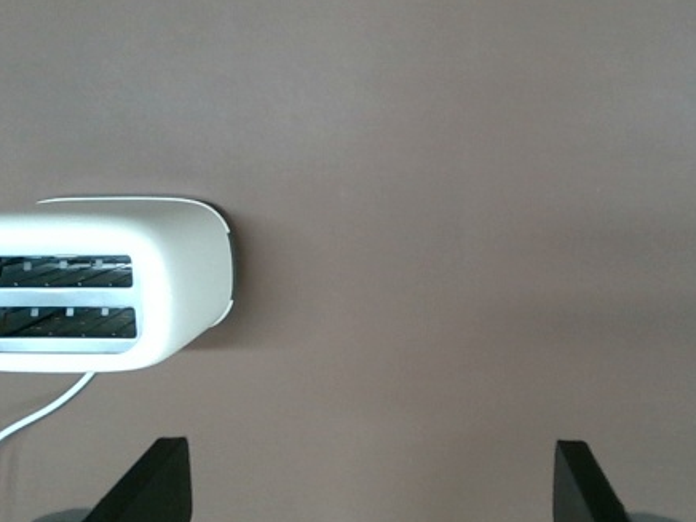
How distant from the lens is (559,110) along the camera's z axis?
58.8cm

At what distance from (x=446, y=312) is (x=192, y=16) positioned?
390 millimetres

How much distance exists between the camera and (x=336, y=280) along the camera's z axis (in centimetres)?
64.7

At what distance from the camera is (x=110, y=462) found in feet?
2.355

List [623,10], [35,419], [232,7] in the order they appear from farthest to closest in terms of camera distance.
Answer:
[35,419], [232,7], [623,10]

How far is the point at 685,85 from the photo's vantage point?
0.567 m

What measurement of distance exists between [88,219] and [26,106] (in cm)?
23.0

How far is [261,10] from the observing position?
610mm

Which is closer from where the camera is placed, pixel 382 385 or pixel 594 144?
pixel 594 144

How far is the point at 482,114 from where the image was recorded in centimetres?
59.8

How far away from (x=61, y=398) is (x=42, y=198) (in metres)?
0.217

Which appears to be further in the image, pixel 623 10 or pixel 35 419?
pixel 35 419

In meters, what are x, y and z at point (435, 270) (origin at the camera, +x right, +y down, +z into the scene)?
(0.090, 0.010, 0.632)

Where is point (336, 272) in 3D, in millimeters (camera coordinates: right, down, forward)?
(-11, 11, 646)

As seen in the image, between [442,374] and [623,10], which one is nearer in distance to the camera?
[623,10]

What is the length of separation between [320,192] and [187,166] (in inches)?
5.44

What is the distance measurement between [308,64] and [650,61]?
1.098ft

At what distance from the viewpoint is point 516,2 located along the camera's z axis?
0.575 meters

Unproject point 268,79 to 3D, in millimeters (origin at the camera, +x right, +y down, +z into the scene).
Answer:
(-77, -181, 620)

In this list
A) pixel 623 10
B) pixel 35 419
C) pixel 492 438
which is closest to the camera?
pixel 623 10

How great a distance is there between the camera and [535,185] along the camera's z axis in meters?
0.604

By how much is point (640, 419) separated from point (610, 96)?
33.8cm

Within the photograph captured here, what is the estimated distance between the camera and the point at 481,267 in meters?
0.625
